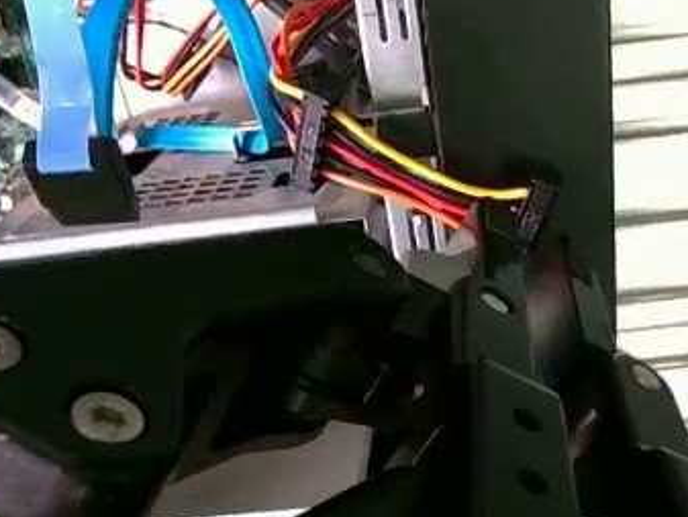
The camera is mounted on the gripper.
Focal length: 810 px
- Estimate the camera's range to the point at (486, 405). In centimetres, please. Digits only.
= 9.0
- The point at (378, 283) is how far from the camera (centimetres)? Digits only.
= 11.2
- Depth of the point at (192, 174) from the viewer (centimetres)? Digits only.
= 25.0
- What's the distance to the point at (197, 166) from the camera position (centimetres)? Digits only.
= 25.8
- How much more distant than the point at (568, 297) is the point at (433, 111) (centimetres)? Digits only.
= 2.6
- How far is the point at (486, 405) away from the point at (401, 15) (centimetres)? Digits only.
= 9.7
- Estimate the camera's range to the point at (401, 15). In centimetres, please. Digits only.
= 16.3
